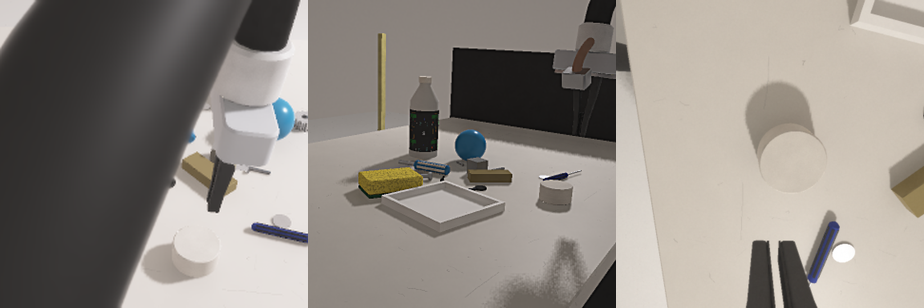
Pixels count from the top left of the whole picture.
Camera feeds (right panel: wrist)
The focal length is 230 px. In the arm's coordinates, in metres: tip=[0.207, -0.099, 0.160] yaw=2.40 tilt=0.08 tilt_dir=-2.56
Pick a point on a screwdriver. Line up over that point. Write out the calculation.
Screwdriver: at (823, 252)
Spot straight below the gripper: (760, 172)
Error right in the picture ~ 0.066 m
Error up in the picture ~ -0.098 m
Picture right, in the arm's axes = (cos(yaw), sin(yaw)) = (cos(2.40), sin(2.40)) = (-0.737, 0.675)
Picture up, in the arm's axes = (-sin(yaw), cos(yaw)) = (-0.675, -0.737)
Move = error right * picture right + error up * picture up = 0.066 * (-0.737, 0.675) + (-0.098) * (-0.675, -0.737) = (0.018, 0.117) m
New position = tip + move = (0.207, -0.099) + (0.018, 0.117) = (0.225, 0.018) m
Distance to move = sqrt(0.018**2 + 0.117**2) = 0.118 m
Lined up already (within 0.02 m)? 0.118 >= 0.02, so no
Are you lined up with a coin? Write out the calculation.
Coin: at (843, 252)
Spot straight below the gripper: (760, 172)
Error right in the picture ~ 0.092 m
Error up in the picture ~ -0.106 m
Picture right, in the arm's axes = (cos(yaw), sin(yaw)) = (cos(2.40), sin(2.40)) = (-0.737, 0.675)
Picture up, in the arm's axes = (-sin(yaw), cos(yaw)) = (-0.675, -0.737)
Move = error right * picture right + error up * picture up = 0.092 * (-0.737, 0.675) + (-0.106) * (-0.675, -0.737) = (0.004, 0.140) m
New position = tip + move = (0.207, -0.099) + (0.004, 0.140) = (0.211, 0.041) m
Distance to move = sqrt(0.004**2 + 0.140**2) = 0.140 m
Lined up (within 0.02 m)? 0.140 >= 0.02, so no
